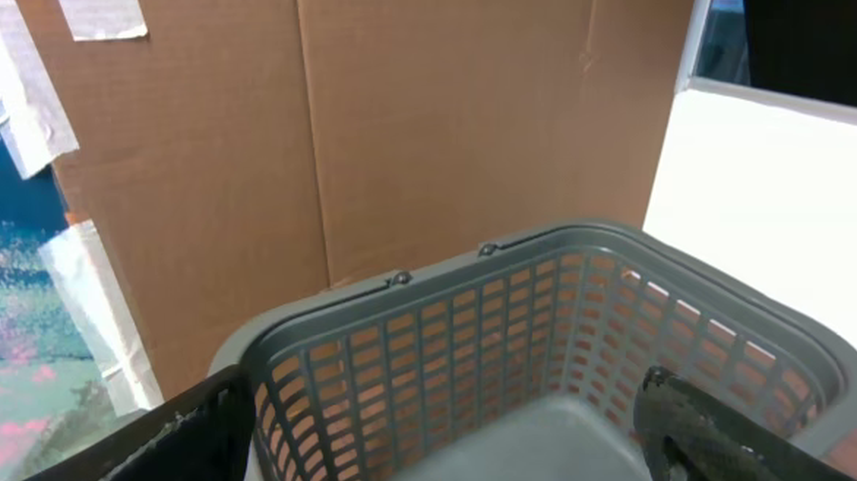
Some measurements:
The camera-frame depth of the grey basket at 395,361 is 448 millimeters.
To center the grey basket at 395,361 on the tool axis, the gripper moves 44 millimeters to the left and 241 millimeters down.
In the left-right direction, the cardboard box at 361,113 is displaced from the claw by 81 millimeters to the left.
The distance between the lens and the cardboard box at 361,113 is 478 millimeters.
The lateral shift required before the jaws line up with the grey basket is 44 millimeters to the left.
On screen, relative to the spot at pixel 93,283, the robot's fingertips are lower.
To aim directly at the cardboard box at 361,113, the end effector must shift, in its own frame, down.
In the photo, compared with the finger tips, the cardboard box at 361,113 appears higher.
